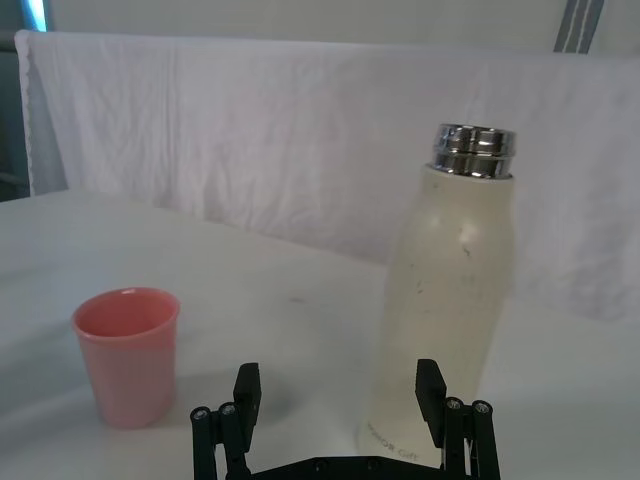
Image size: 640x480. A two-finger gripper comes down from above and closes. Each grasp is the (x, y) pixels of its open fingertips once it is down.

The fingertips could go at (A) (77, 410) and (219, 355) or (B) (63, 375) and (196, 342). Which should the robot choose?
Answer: B

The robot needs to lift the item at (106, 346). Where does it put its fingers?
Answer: [[58, 359], [196, 333]]

